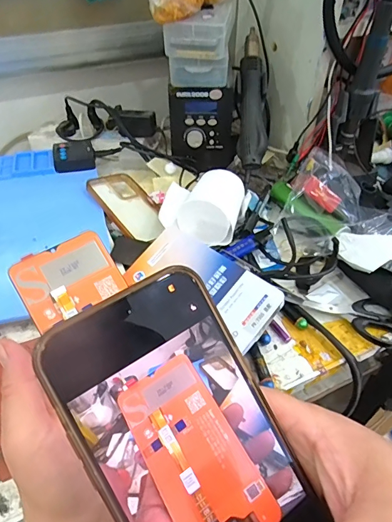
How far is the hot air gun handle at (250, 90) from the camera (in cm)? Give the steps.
Edge pixels: (252, 27), (252, 169)
True span ≈ 23.5 cm
Span in pixels = 169 - 27 = 142 px
Focal length ≈ 400 px
Distance from the camera = focal length * true span / span in pixels = 400 * 23.5 / 142 = 66.2 cm
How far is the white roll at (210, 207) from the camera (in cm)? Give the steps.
Edge pixels: (230, 171), (196, 240)
True span ≈ 11.3 cm
Span in pixels = sqrt((230 - 196)^2 + (240 - 171)^2) = 77 px
Distance from the camera = focal length * true span / span in pixels = 400 * 11.3 / 77 = 58.7 cm
